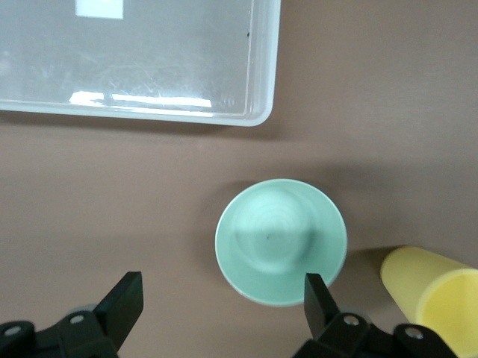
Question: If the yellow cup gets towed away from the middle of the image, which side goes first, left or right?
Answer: right

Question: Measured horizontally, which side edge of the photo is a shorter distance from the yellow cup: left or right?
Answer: right

